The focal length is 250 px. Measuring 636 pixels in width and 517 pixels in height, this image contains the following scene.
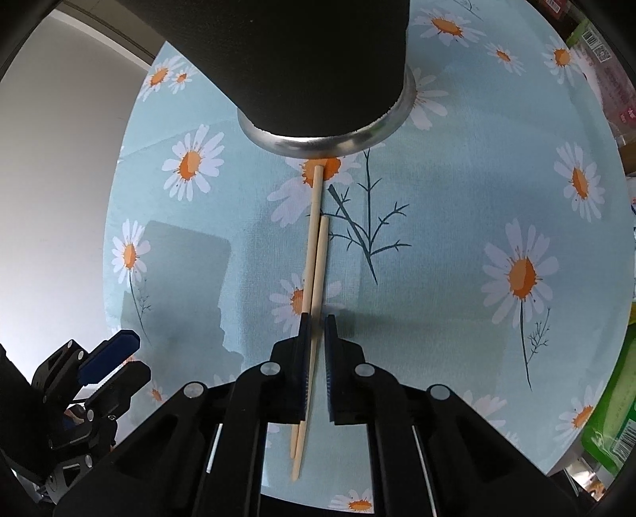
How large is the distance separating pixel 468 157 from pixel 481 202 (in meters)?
0.03

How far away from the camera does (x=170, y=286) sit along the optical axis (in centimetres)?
15.7

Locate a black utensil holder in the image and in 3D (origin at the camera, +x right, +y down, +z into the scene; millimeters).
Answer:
[310,59], at (-2, -70, 62)

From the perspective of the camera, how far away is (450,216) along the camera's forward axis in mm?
114

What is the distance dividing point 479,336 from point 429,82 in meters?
0.16

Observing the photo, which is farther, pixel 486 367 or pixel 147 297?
pixel 147 297

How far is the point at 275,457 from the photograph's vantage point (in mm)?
140

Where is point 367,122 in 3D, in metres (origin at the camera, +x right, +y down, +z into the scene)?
(0.027, -0.075, 0.111)

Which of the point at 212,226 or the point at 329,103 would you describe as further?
the point at 212,226

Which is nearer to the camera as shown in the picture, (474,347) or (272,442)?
(474,347)

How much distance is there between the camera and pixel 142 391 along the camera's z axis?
17.5cm

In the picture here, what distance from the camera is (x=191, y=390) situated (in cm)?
6.4

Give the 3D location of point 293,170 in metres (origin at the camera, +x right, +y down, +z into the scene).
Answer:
(-0.013, -0.054, 0.134)

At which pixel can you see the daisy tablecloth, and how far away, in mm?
[437,222], 116 mm

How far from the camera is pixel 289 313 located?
13.5 cm

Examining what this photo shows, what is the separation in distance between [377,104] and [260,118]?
2.39 inches

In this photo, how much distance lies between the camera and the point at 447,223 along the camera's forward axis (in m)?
0.12

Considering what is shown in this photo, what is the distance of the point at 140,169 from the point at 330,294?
19.8 cm

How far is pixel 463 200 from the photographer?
0.11 m
